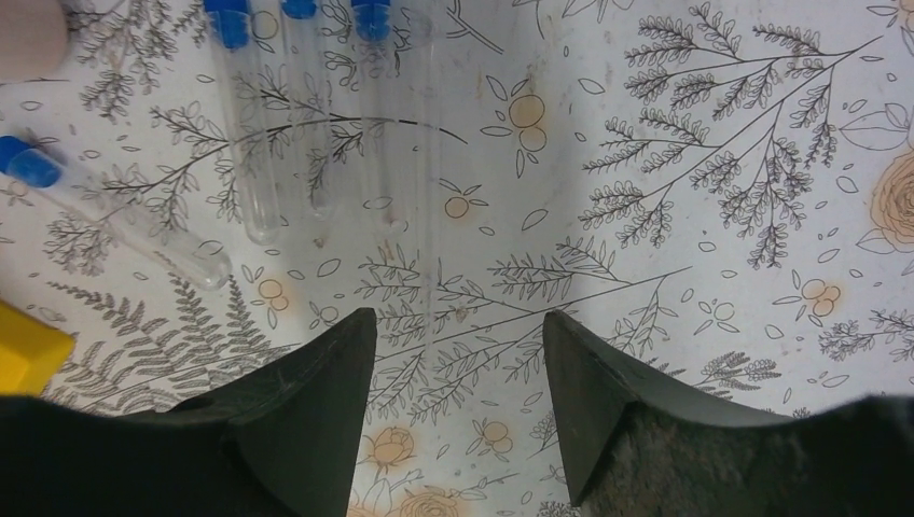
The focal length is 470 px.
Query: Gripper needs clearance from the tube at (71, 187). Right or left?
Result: right
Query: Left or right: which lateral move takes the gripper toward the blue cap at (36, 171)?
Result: left
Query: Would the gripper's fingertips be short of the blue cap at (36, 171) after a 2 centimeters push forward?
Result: yes
